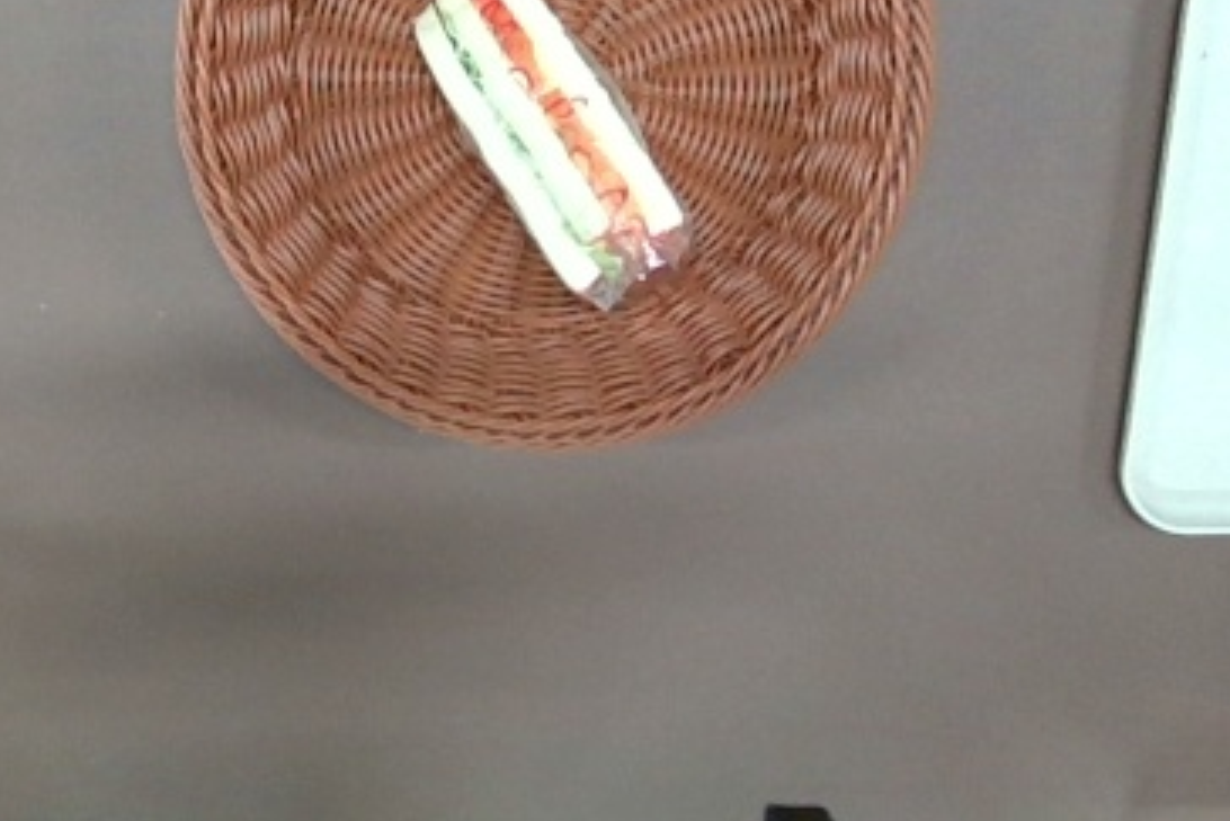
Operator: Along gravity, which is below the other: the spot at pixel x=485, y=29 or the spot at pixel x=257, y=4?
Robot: the spot at pixel x=257, y=4
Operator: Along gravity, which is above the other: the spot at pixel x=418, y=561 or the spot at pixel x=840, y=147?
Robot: the spot at pixel x=840, y=147
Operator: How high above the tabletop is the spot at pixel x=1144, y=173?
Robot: 0.000 m
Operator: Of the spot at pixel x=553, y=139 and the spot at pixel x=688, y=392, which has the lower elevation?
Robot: the spot at pixel x=688, y=392
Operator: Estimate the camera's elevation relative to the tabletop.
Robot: 0.576 m
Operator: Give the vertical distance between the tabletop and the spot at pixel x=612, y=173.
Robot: 0.112 m
